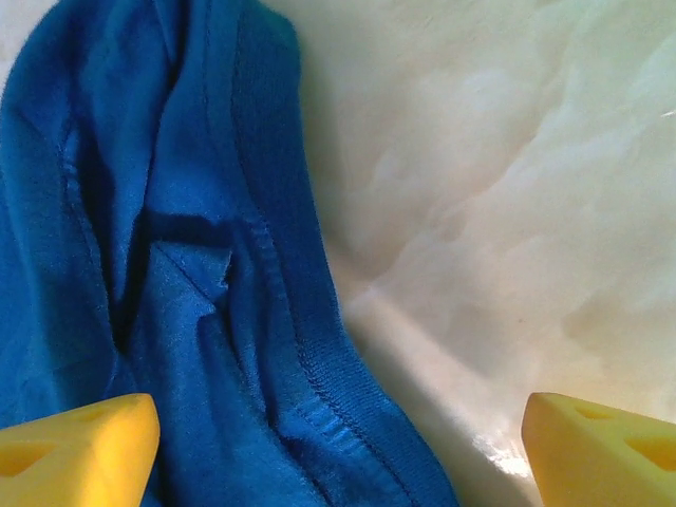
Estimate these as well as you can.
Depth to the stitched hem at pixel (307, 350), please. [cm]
Its depth is about 10.9 cm.
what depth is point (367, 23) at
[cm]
About 10.2 cm from the camera.
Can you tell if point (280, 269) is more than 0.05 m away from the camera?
Yes
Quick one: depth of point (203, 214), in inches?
It's about 4.5 in away.
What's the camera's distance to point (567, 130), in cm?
Its depth is about 8.8 cm.
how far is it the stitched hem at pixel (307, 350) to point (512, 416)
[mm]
Roughly 53 mm.
